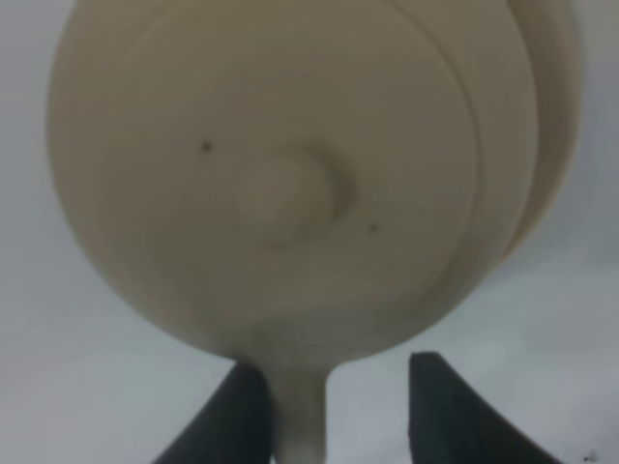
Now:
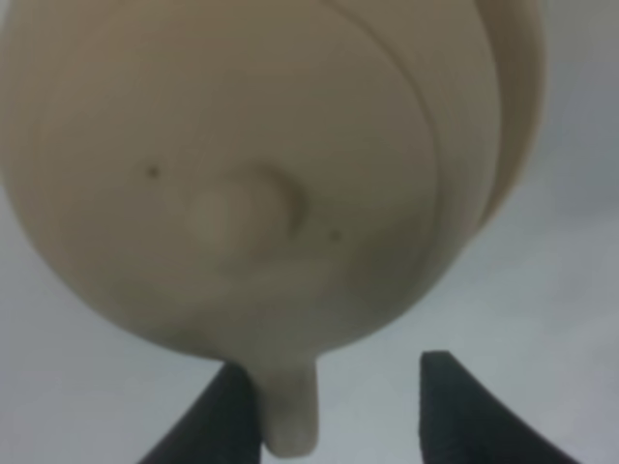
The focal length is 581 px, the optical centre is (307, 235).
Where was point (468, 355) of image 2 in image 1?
hidden
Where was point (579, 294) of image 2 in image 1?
[530, 338]
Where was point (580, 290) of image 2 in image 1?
[532, 335]
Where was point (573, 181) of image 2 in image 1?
[551, 232]
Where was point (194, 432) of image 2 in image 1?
on the gripper
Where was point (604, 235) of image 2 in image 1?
[566, 289]
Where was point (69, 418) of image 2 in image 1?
[21, 333]
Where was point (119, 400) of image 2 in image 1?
[74, 329]
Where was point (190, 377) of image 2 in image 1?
[147, 324]
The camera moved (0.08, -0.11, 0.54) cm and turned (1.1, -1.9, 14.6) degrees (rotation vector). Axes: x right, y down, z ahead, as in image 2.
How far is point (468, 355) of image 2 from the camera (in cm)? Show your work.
Match in image 1: hidden, so can't triangulate
Depth ≈ 16.9 cm
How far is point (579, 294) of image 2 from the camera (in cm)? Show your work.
Match in image 1: (530, 338)
Lens distortion: small
Without the rotation = (530, 338) rotated by (-1.1, 1.9, -14.6) degrees = (573, 288)
Parallax in x = 573 − 579 = -6 px, too small to triangulate
Depth ≈ 16.0 cm
